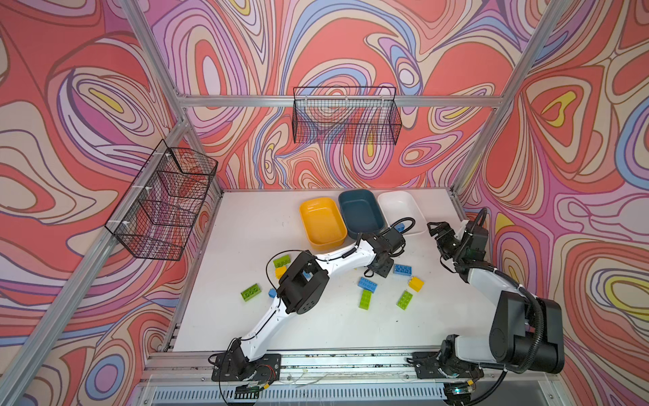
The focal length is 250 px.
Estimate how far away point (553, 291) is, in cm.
72.9
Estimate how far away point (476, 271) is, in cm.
62.5
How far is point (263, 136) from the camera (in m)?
1.06
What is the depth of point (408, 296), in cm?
89.0
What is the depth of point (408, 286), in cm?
91.7
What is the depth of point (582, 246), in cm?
64.7
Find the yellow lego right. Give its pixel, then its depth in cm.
(415, 283), 90.9 cm
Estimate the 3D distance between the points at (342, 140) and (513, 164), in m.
0.65
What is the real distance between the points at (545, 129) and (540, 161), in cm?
9.8
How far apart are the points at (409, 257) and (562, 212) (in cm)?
48.5
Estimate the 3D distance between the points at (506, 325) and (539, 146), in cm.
63.6
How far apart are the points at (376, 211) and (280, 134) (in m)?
0.53
